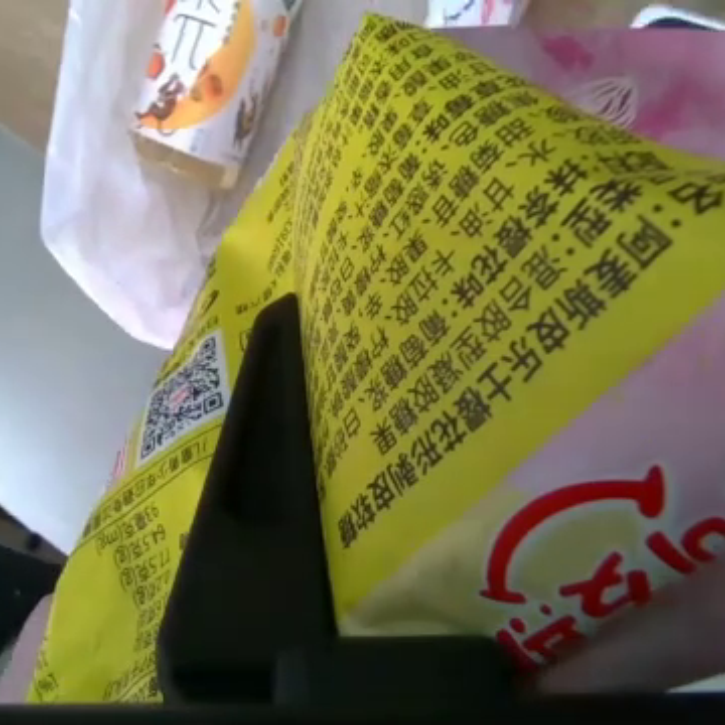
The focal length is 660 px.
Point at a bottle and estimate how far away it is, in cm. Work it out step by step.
Position in the image: (222, 37)
Opposite edges: (152, 57), (266, 97)
Span in pixels = sqrt((266 - 152)^2 + (97 - 57)^2) = 121 px
True span ≈ 6.6 cm
Distance from the camera = focal length * true span / span in pixels = 660 * 6.6 / 121 = 36.0 cm
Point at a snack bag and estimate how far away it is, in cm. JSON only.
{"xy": [554, 415], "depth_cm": 5.8}
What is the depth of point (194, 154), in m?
0.360
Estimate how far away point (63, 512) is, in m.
1.572
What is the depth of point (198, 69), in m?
0.346
